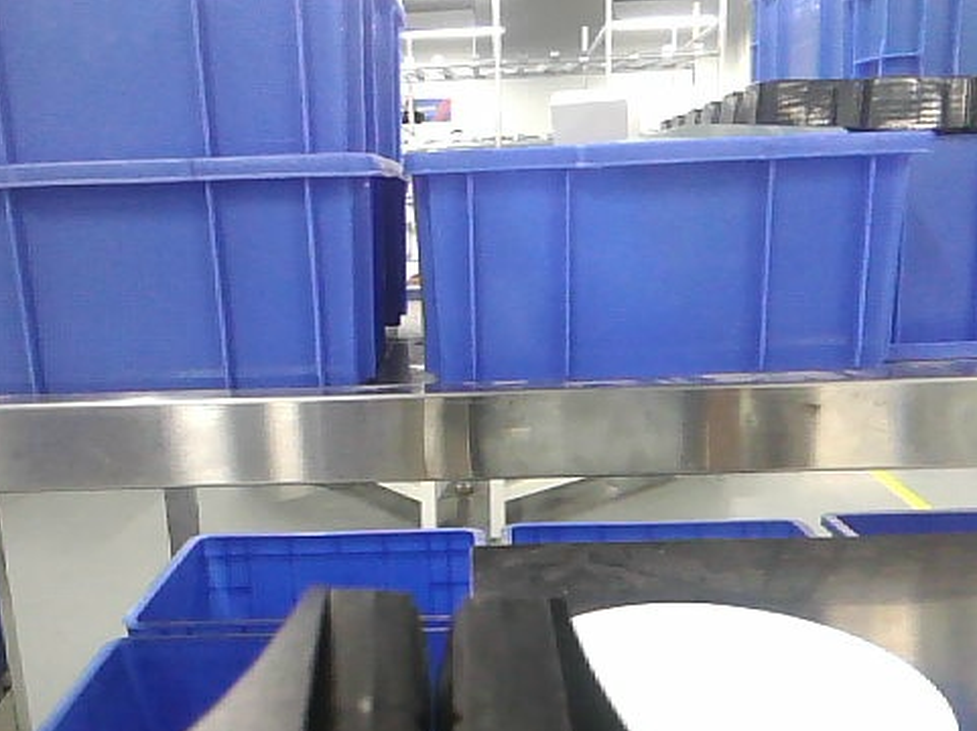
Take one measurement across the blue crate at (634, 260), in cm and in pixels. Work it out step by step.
Real span ~ 31.9 cm
Edges: (424, 270), (897, 248)
Apparent span = sqrt((897 - 424)**2 + (270 - 248)**2) = 474 px
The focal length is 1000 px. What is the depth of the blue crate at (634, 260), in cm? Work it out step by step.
Depth = focal length * real span / apparent span = 1000 * 31.9 / 474 = 67.3 cm
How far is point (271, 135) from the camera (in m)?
0.667
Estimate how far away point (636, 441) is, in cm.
64.5
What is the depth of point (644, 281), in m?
0.691
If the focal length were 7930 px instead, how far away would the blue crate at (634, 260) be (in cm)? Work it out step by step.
Depth = focal length * real span / apparent span = 7930 * 31.9 / 474 = 533.7 cm
